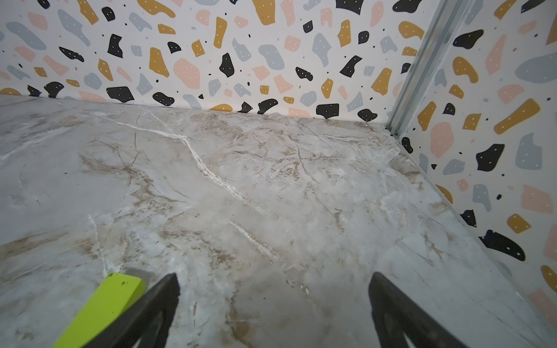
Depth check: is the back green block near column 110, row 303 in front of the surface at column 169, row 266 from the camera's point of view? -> Yes
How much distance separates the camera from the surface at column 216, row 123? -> 38.6cm
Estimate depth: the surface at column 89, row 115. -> 37.3cm
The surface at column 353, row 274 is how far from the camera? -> 19.5cm
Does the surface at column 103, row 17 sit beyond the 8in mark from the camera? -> Yes
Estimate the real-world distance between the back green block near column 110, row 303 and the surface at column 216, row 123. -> 29.8cm
